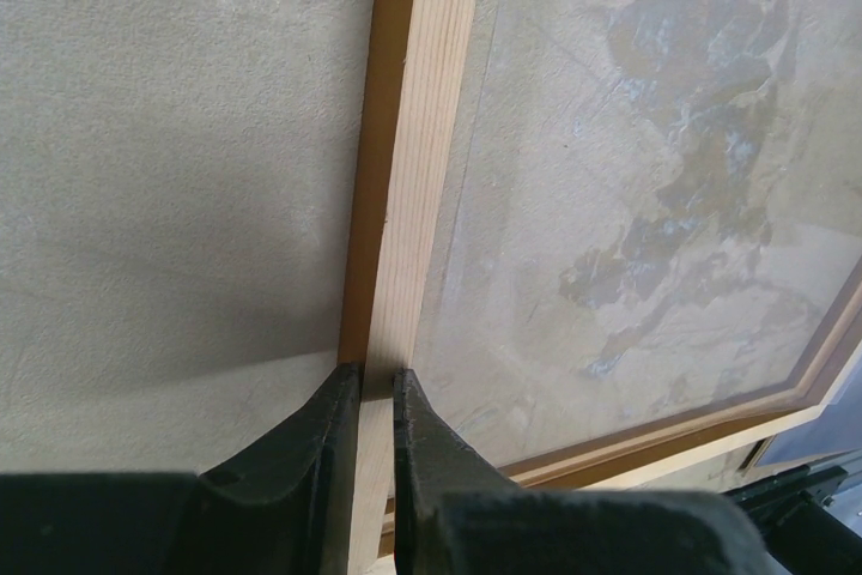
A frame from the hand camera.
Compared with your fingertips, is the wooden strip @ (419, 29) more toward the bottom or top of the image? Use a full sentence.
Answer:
The wooden strip @ (419, 29) is nearer the top of the image than the fingertips.
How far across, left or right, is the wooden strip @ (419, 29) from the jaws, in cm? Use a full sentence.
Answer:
The side offset from the fingertips to the wooden strip @ (419, 29) works out to 1.1 cm right.
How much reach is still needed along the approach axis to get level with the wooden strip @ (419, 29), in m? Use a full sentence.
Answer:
For the fingertips to be even with the wooden strip @ (419, 29), the arm must advance 0.038 m.
